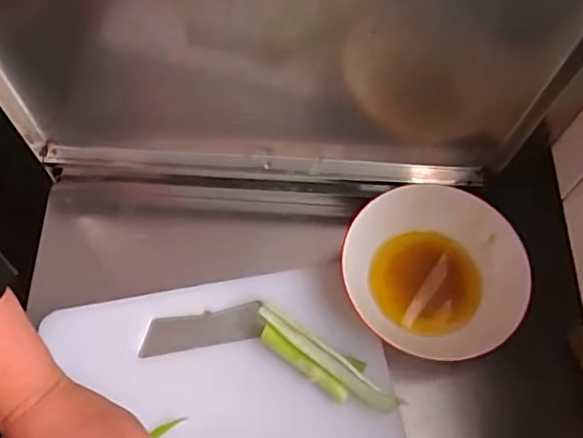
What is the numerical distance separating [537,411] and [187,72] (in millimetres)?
519

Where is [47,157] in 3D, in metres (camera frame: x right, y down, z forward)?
(-0.223, -0.056, 0.527)

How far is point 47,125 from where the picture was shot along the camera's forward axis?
0.51 m

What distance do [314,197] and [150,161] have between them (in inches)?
6.29

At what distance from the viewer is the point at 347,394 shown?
1.606 feet

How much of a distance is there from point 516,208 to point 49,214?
48.6 cm

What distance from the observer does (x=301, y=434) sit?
506 mm

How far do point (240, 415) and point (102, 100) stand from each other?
0.47 meters

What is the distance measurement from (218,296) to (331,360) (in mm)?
118

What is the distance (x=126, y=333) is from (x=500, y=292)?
1.080ft

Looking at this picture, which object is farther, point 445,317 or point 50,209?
point 50,209

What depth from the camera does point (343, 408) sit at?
50.7 centimetres

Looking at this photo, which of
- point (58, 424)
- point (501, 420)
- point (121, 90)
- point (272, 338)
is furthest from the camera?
point (121, 90)

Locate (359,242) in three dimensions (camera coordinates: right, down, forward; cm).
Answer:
(6.0, 2.0, 51.9)

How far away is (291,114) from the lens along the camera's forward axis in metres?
0.71

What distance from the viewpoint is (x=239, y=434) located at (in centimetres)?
50.6

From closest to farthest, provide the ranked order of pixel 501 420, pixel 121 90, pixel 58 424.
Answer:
1. pixel 58 424
2. pixel 501 420
3. pixel 121 90

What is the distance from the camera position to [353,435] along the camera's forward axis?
0.50 meters

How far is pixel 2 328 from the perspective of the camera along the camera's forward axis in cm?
38.6

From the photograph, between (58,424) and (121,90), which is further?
(121,90)

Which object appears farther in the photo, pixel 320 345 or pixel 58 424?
pixel 320 345

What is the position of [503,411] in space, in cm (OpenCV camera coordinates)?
(19.5, 17.7, 55.4)

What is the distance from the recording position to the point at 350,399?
19.68 inches
